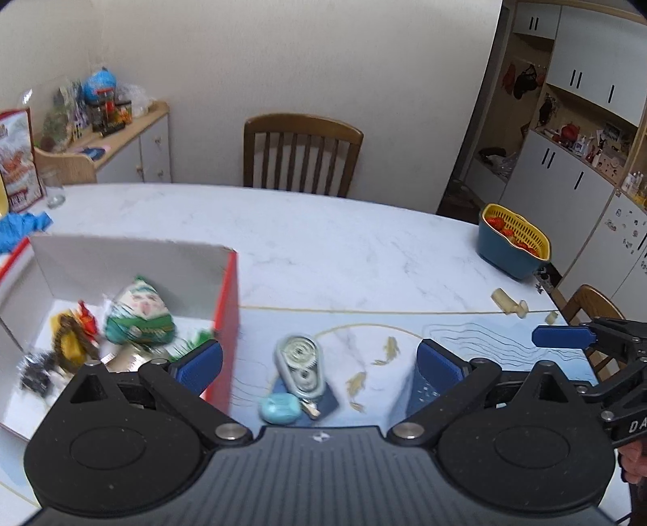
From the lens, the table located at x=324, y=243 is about 49 centimetres away.
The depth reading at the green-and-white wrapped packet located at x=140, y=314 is 26 centimetres.
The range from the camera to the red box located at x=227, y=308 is 24 centimetres.
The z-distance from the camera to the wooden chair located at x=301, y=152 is 114 centimetres.
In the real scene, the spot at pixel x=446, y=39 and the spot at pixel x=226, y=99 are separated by 91 centimetres, point to point.
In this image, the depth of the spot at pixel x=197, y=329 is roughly 32 centimetres.
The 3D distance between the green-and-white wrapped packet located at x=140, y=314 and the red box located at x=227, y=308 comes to 10 centimetres.
